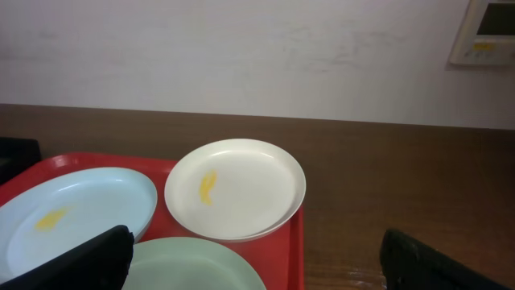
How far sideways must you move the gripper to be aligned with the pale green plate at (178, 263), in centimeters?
8.0cm to the left.
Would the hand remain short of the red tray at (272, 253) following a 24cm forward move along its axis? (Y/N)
N.
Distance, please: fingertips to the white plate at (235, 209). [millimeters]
249mm.
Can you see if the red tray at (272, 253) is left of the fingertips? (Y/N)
N.
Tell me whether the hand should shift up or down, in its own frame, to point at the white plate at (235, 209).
Down.
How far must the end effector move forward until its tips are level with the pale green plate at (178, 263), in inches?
4.7in.
